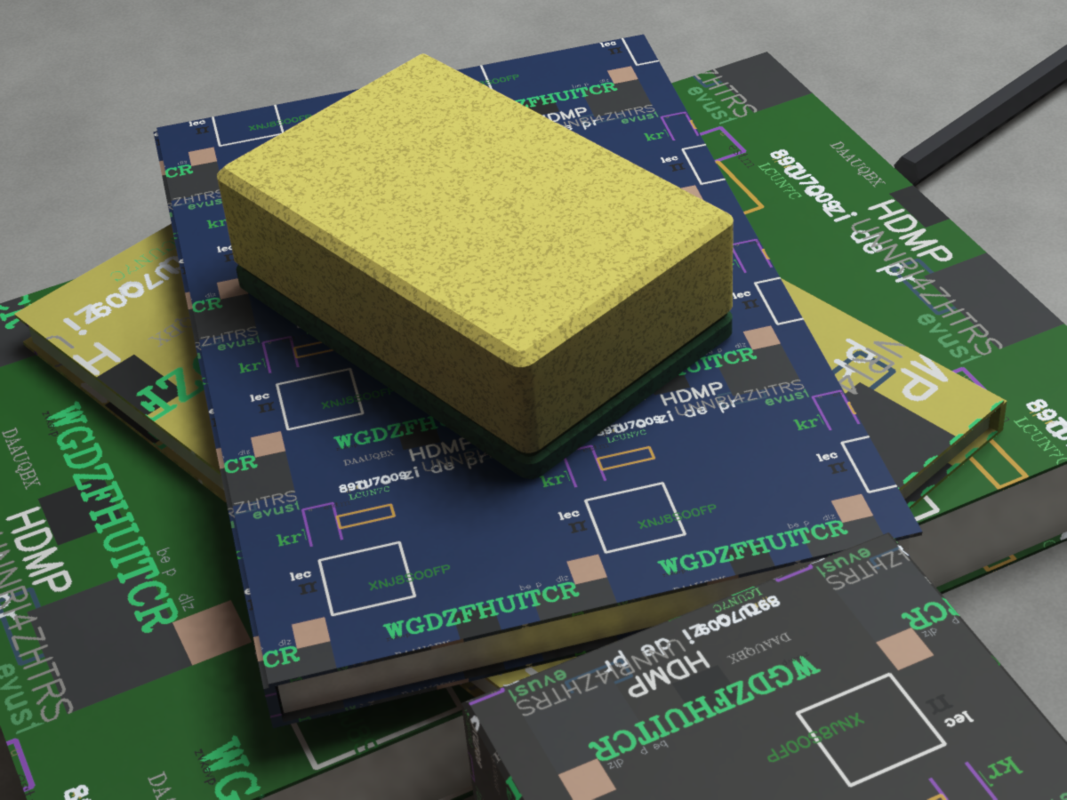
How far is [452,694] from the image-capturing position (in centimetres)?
37.7

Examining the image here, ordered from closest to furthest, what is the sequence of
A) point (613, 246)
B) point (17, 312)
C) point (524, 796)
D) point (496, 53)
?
1. point (524, 796)
2. point (613, 246)
3. point (17, 312)
4. point (496, 53)

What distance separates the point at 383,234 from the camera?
0.395 metres

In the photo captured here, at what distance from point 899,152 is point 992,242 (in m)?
0.044

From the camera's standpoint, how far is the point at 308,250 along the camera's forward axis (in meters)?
0.402

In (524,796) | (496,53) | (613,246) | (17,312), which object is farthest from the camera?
(496,53)

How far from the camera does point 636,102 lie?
1.574 feet

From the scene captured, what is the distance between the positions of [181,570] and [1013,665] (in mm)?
169

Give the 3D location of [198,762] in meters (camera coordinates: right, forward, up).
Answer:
(-0.062, 0.369, -0.067)

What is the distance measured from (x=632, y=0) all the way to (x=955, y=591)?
24.9 cm

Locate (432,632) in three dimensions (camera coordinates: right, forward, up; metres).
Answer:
(-0.018, 0.360, -0.042)

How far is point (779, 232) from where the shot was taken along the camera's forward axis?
18.67 inches

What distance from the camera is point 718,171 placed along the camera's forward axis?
45.7cm

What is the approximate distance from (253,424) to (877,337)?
13.4 centimetres

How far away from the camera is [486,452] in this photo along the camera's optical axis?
0.392 m

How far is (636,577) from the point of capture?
36.7cm

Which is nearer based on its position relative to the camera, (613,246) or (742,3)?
(613,246)

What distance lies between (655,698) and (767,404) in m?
0.127

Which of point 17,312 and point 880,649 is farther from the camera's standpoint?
point 17,312

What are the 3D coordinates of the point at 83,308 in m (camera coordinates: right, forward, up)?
(-0.102, 0.454, 0.021)

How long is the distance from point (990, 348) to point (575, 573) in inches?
4.88

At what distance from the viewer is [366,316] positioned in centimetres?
39.9

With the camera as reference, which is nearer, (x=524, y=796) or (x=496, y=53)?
(x=524, y=796)
